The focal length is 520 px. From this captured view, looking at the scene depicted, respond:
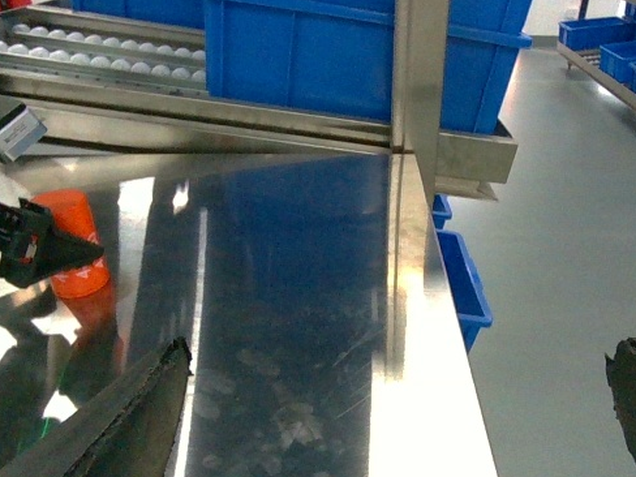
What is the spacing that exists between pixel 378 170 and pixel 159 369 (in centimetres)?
62.7

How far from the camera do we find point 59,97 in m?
0.78

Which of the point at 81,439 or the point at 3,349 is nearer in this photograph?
the point at 81,439

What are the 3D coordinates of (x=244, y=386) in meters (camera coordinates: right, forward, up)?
(-0.051, 0.371, -0.105)

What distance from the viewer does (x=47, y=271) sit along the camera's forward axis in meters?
0.41

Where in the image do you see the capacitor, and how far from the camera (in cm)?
(81, 226), 43.8 cm

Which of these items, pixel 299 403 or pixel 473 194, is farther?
pixel 473 194

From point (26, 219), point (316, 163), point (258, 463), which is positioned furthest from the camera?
point (316, 163)

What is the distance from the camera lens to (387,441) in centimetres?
32.7

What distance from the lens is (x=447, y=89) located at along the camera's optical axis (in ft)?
2.52

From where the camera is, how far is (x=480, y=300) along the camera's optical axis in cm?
111.3

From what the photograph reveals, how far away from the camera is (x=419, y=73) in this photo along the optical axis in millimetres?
674

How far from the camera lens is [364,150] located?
758 mm

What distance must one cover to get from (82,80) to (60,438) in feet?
2.69

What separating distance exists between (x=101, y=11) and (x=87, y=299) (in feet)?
3.17

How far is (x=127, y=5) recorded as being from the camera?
118.6 cm

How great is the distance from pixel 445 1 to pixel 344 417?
516 mm

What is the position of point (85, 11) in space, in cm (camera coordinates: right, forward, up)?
(-52.2, 119.5, 51.3)
